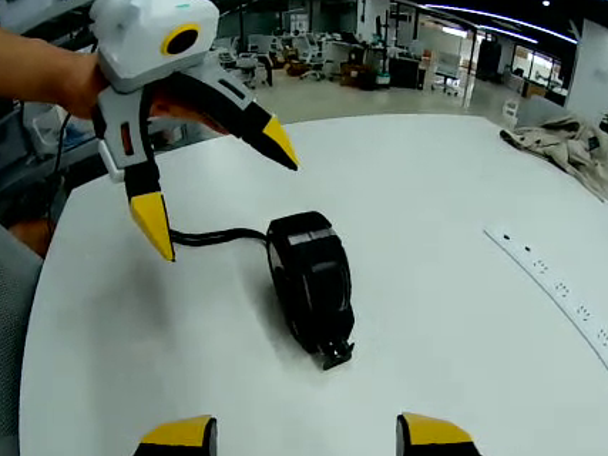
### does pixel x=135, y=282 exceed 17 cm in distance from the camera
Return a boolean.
True

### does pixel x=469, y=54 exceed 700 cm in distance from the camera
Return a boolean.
False

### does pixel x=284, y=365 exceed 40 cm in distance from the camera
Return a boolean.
False

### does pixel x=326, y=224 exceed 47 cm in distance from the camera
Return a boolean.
False

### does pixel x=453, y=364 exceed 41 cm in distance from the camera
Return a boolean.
False

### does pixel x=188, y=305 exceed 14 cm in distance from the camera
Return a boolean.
True

